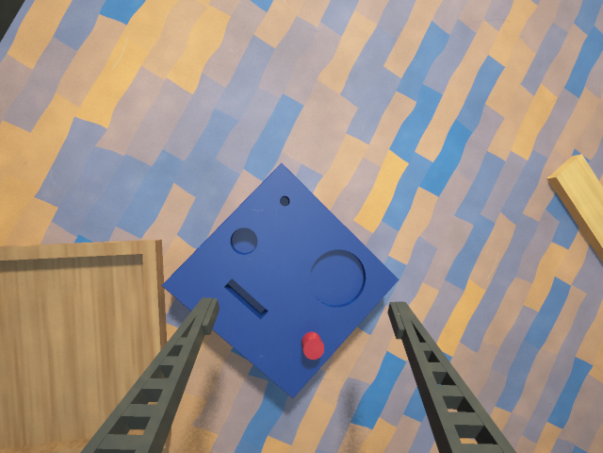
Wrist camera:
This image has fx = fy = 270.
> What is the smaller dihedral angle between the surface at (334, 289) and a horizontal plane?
0°.
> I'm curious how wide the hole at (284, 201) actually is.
0.2 inches.
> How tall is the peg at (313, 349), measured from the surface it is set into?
0.4 inches.
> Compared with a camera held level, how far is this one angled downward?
82°.
